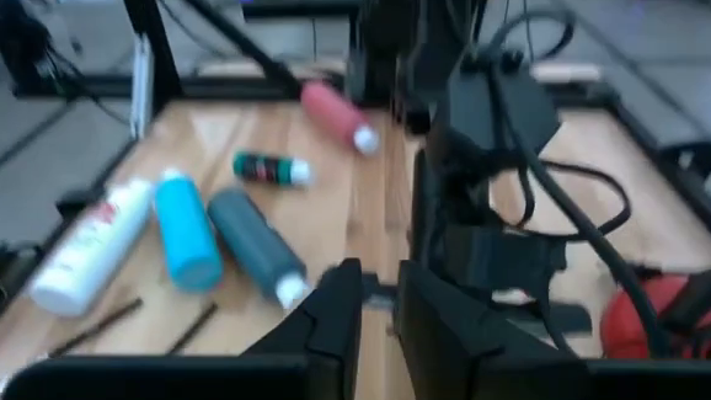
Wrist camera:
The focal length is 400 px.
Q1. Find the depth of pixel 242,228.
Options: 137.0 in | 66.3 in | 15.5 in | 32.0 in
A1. 15.5 in

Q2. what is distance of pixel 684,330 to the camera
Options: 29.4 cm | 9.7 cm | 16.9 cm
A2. 29.4 cm

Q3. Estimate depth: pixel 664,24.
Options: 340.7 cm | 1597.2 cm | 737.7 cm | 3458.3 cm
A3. 340.7 cm

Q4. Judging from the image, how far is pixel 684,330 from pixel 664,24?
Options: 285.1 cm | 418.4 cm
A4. 418.4 cm

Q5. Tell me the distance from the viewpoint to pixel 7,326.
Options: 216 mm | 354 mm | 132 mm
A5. 354 mm

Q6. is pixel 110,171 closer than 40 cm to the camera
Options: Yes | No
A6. No

